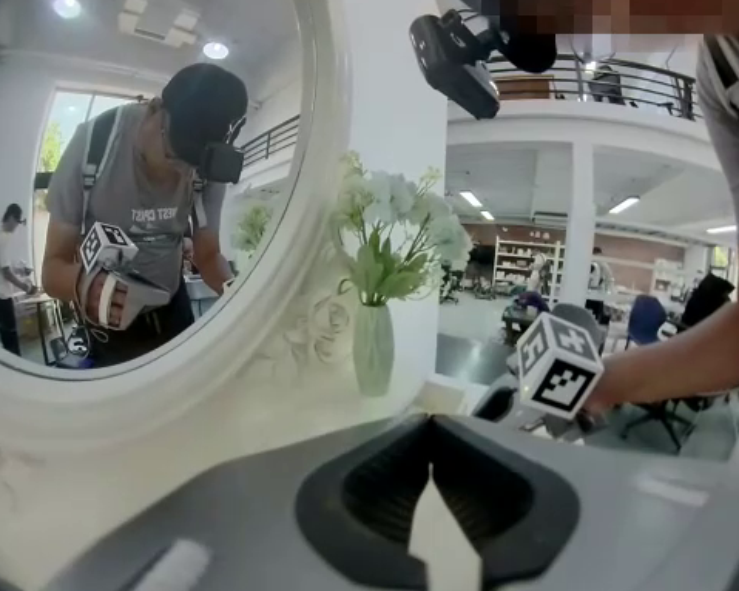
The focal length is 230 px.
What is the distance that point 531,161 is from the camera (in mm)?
2155

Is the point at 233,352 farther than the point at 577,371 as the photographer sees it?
Yes

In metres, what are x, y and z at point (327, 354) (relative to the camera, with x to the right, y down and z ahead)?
(-0.063, 0.086, 0.344)

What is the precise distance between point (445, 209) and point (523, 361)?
0.616 feet

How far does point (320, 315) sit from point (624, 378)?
39.5 cm

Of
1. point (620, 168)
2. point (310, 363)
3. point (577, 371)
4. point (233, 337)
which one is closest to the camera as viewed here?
point (577, 371)

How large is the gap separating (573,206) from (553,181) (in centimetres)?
124.4

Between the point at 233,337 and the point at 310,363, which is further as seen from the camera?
the point at 310,363

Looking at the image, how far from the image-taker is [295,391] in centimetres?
31.3

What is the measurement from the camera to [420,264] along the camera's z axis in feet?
0.897

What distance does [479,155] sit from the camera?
2.403 metres

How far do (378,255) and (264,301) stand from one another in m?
0.144

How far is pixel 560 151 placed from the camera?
173.6 centimetres

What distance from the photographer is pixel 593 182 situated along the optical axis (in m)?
1.454

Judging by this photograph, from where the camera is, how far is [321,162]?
0.291 meters

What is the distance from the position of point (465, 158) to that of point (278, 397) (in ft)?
10.713

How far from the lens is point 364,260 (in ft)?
0.887

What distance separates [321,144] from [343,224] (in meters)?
0.114

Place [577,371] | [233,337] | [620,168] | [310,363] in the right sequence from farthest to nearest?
[620,168], [310,363], [233,337], [577,371]

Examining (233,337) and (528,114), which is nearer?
(233,337)

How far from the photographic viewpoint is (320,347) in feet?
1.106

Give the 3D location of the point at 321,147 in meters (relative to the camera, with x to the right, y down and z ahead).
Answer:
(-0.071, -0.197, 0.288)

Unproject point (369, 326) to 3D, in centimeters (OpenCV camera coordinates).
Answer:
(-0.1, 3.9, 29.8)
